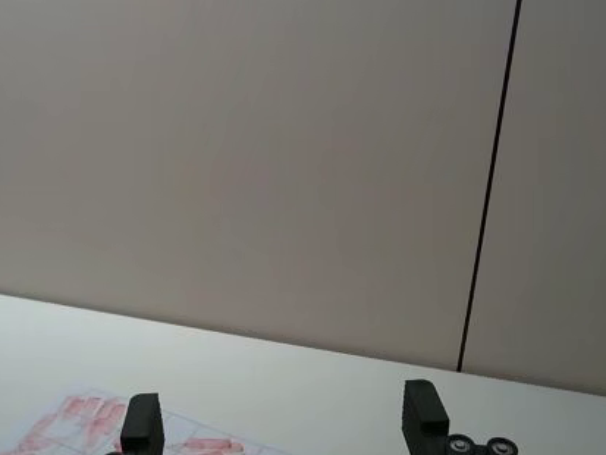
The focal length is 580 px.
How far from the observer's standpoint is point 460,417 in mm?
563

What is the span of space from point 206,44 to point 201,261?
0.241 meters

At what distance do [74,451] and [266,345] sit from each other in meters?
0.243

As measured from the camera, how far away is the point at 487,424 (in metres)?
0.557

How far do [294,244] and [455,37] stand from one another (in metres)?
0.260

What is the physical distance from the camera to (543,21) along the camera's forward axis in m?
0.513

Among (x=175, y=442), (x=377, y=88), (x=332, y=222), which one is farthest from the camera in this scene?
(x=332, y=222)

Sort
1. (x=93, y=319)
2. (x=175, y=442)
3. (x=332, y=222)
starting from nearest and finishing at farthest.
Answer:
(x=175, y=442) < (x=332, y=222) < (x=93, y=319)

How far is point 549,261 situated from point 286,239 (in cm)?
26.6

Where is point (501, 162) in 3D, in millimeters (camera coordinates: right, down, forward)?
(186, -61, 559)

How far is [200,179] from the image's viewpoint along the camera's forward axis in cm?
63.6

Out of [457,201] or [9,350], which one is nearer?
[457,201]

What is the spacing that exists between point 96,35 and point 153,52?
0.067 meters

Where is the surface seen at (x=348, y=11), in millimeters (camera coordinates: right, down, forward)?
(41, -199, 545)

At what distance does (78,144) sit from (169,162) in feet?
0.377

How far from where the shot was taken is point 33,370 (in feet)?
1.945

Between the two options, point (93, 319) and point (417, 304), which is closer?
point (417, 304)

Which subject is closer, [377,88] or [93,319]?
[377,88]

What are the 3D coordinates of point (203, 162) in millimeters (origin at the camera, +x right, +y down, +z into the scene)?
(-109, -70, 628)

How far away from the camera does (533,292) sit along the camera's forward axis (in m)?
0.595

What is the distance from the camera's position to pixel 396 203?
1.951 feet

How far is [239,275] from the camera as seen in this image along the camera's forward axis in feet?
2.183

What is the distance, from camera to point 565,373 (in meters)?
0.617
